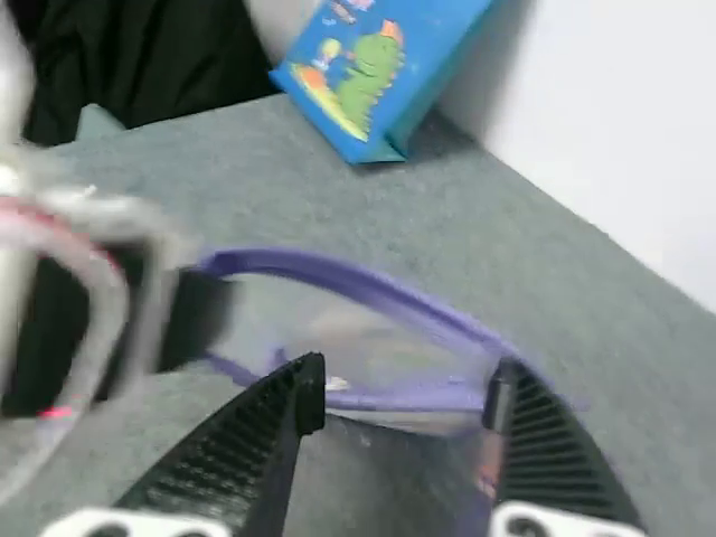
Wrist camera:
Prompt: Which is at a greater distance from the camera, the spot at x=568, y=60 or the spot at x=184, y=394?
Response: The spot at x=568, y=60

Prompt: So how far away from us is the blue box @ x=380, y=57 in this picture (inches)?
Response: About 19.9 in

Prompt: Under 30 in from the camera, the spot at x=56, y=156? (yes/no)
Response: Yes

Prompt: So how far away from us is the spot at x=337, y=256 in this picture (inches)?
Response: About 17.0 in

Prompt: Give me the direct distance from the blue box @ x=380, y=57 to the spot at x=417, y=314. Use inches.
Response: About 16.2 in

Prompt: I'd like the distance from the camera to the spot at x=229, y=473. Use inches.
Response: About 3.2 in

